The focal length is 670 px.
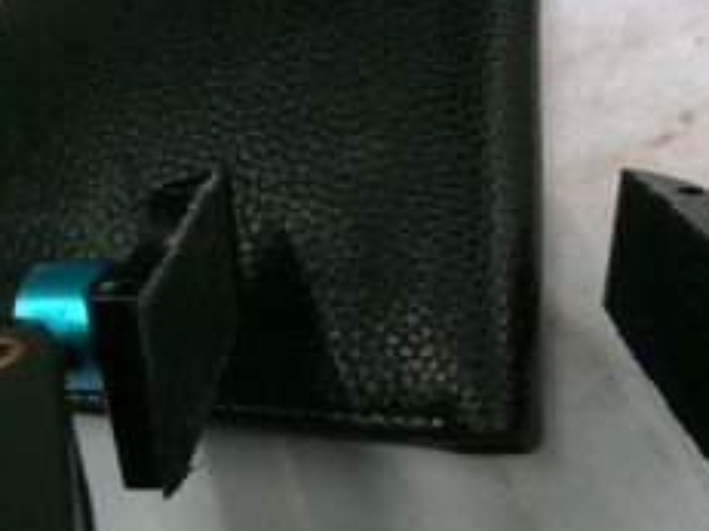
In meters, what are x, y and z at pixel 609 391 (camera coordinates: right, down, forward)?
(0.040, 0.020, 0.104)

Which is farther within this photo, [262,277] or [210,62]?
[210,62]

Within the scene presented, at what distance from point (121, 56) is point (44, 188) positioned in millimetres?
35

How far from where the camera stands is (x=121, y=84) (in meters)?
0.132

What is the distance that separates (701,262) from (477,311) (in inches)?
1.37

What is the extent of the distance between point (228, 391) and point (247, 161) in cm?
3.7

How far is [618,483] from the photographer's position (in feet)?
0.323

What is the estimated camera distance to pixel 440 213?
105mm

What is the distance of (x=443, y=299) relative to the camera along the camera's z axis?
104 mm

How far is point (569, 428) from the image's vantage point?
103mm

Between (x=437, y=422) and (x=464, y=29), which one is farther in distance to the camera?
(x=464, y=29)

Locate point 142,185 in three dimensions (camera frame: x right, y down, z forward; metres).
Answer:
(-0.035, -0.013, 0.112)

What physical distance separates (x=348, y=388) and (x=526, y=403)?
27 mm

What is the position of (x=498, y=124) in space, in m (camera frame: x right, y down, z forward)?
(0.025, -0.024, 0.113)

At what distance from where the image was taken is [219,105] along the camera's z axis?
116 millimetres

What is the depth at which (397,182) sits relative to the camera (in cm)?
10.1

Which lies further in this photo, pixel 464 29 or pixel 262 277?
pixel 464 29

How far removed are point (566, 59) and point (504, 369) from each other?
68 mm

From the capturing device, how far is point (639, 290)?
89 millimetres

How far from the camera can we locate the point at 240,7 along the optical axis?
0.130 meters

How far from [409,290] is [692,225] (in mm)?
43
